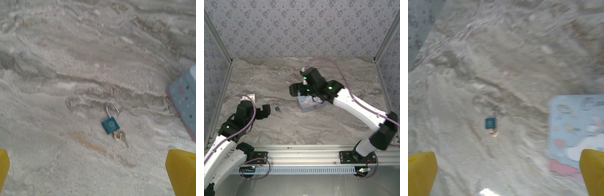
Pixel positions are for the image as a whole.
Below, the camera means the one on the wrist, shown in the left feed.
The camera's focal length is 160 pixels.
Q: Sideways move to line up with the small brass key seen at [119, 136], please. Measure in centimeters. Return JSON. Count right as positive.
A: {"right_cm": 6.1}
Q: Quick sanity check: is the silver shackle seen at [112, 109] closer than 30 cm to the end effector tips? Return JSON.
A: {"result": true}
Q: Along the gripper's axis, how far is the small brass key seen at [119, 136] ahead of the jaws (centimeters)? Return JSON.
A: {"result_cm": 15.1}
